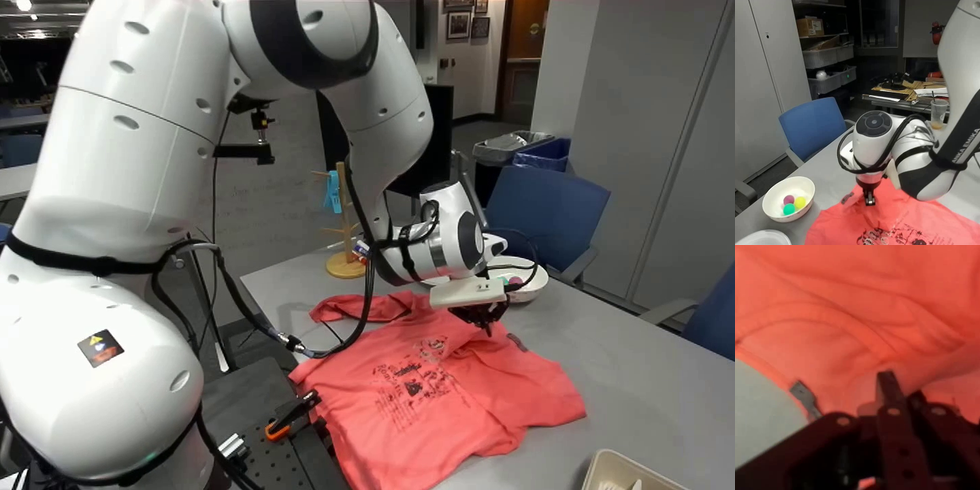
Report the point-to-point distance between the small grey collar tag located at (803, 393) and the surface at (913, 324). In millimeters, please.

~100 mm

Report the point-to-point distance between the surface at (945, 277) and the surface at (862, 286). In millimeters, please.

~49 mm

Report the point-to-point distance between the surface at (865, 297) and the surface at (742, 270). In millimeters, please.

~89 mm

Report the point-to-point distance between the surface at (745, 291) and the surface at (897, 264). In millimeters, please.

~109 mm

